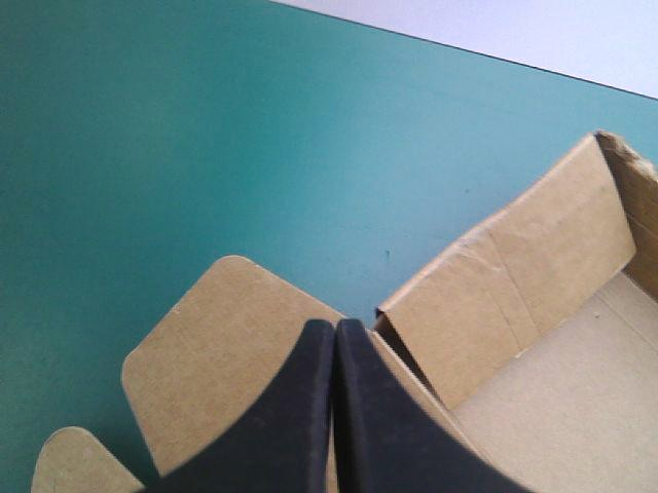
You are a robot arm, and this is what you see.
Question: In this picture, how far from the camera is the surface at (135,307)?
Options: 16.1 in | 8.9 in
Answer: 16.1 in

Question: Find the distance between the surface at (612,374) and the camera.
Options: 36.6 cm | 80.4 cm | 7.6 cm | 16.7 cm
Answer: 36.6 cm

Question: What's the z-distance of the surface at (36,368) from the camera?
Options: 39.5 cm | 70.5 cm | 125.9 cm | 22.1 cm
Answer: 39.5 cm

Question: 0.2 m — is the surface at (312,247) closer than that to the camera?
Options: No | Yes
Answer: No

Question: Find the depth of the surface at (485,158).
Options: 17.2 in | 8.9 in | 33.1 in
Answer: 17.2 in

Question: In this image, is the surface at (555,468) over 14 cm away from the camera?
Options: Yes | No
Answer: Yes

